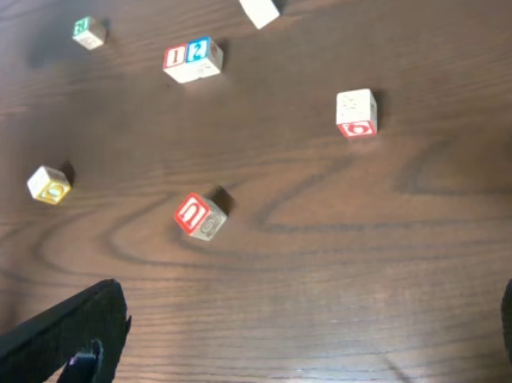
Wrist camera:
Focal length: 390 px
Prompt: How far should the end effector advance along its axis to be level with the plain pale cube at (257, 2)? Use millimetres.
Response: 391 mm

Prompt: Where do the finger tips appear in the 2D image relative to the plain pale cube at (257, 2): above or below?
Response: below

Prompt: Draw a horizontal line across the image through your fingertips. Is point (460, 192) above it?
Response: yes

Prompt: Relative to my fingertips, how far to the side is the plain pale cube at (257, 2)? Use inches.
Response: 2.3 in left

